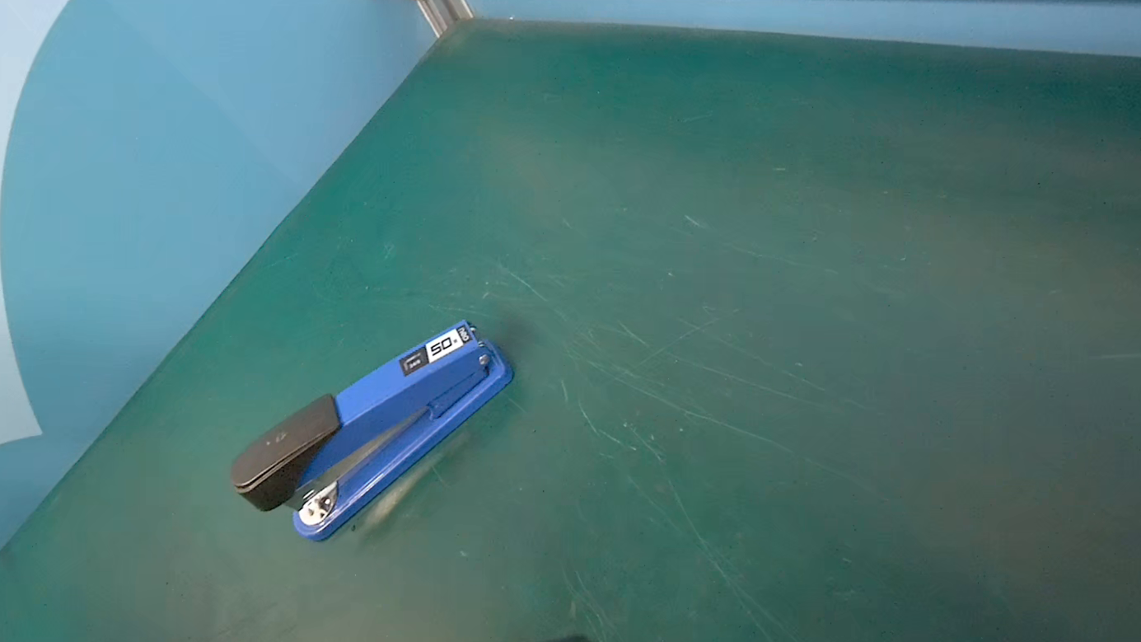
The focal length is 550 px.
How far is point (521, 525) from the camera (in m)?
0.268
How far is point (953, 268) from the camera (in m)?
0.232
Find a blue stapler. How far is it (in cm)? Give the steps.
Location: (329, 458)
Opposite edges: (266, 510), (476, 334)
Apparent span = sqrt((476 - 266)^2 + (510 - 334)^2) = 274 px
Actual span: about 14.1 cm
Distance from the camera = focal length * actual span / apparent span = 550 * 14.1 / 274 = 28.3 cm
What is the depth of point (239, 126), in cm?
52.4
